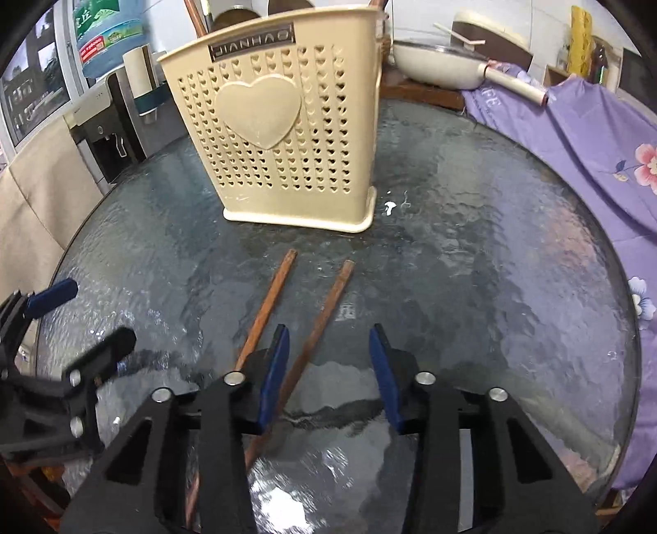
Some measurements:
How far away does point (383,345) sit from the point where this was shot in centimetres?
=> ~10.2 cm
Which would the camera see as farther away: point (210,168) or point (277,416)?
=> point (210,168)
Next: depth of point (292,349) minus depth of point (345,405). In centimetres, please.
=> ~2.2 cm
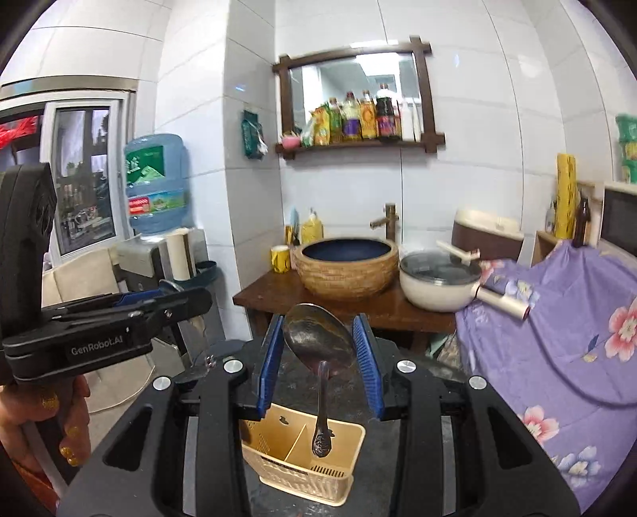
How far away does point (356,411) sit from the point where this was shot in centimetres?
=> ~39.1 cm
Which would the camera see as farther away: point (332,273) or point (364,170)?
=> point (364,170)
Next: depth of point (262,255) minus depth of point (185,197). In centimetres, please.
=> ~18.9 cm
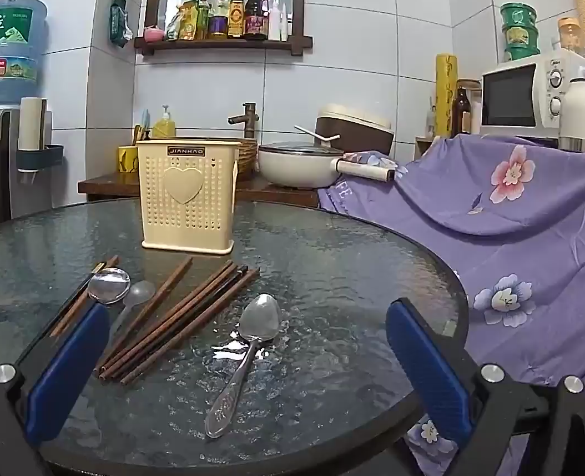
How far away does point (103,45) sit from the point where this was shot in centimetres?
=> ~97.7 cm
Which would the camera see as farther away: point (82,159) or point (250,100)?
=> point (250,100)
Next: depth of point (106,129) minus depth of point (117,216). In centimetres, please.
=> ~50.4 cm
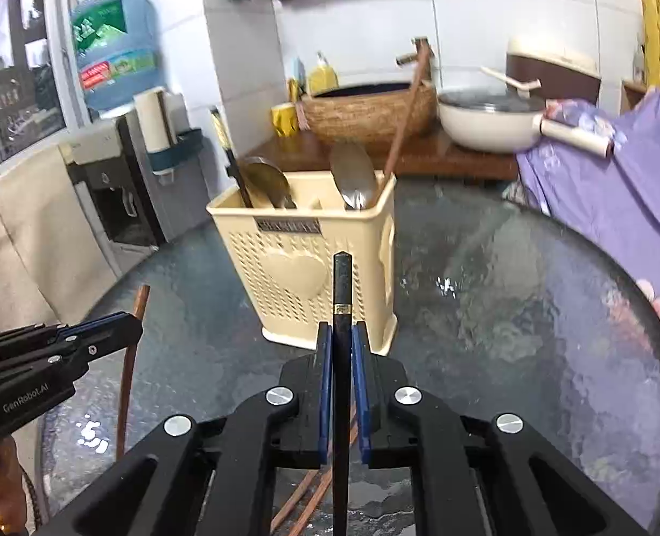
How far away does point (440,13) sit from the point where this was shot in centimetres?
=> ~81.0 cm
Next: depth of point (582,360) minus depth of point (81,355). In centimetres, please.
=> ~11.8 cm
